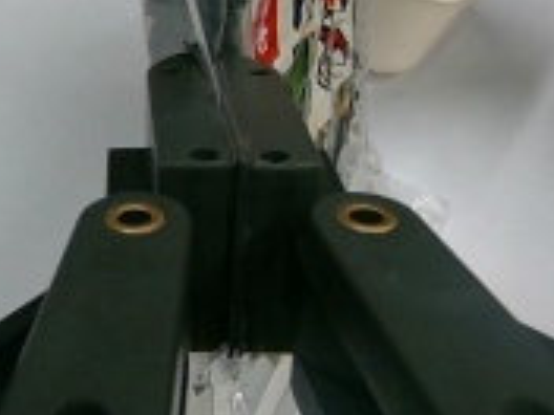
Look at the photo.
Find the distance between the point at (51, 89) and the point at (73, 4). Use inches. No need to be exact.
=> 2 inches.
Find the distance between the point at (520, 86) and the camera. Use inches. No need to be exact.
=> 14 inches.
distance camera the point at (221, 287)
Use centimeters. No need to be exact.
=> 9 centimeters.
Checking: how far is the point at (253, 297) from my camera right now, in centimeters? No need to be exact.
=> 9 centimeters.
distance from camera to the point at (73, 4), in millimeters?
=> 276 millimeters.
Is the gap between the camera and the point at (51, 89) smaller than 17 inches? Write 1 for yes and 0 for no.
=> 1
